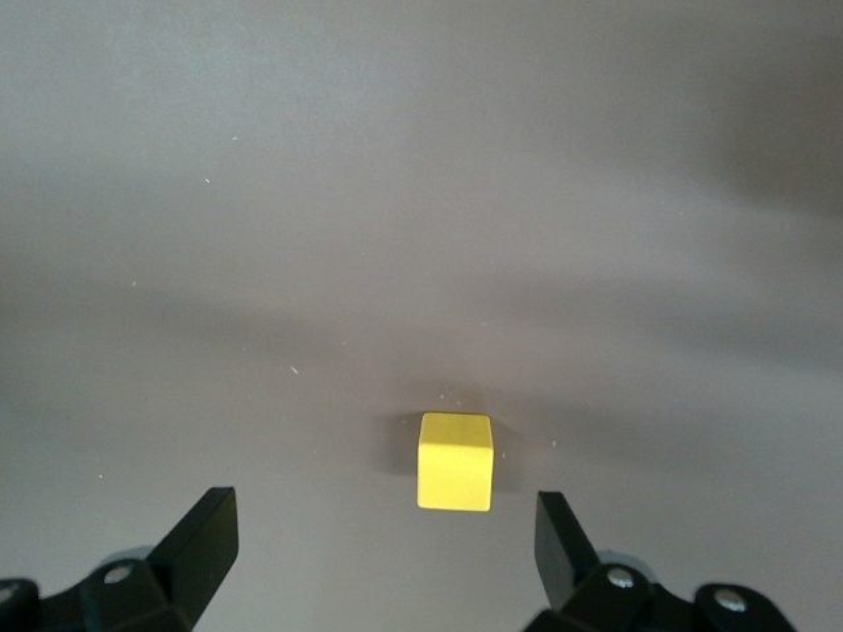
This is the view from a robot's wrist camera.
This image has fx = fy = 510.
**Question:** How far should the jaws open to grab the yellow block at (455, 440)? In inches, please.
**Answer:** 1.9

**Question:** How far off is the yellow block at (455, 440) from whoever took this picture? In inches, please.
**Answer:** 13.4

